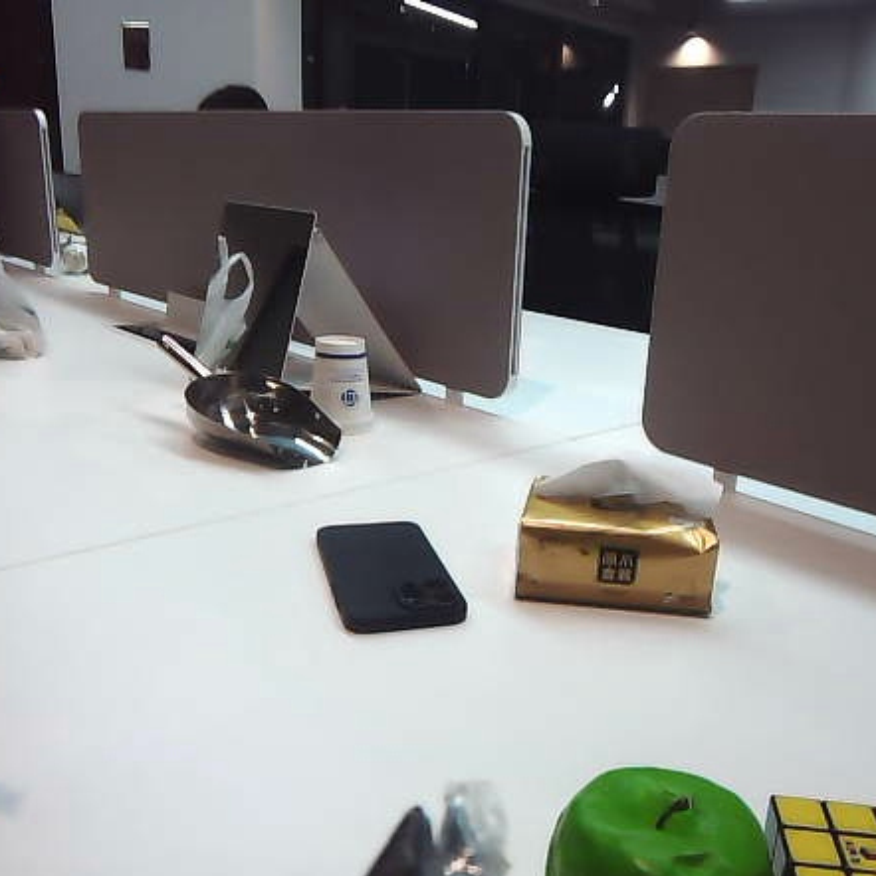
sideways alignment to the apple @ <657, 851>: Right 4.9 centimetres.
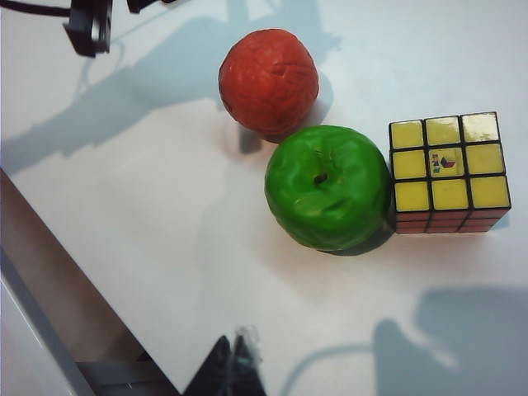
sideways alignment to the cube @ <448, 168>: Right 10.5 centimetres.
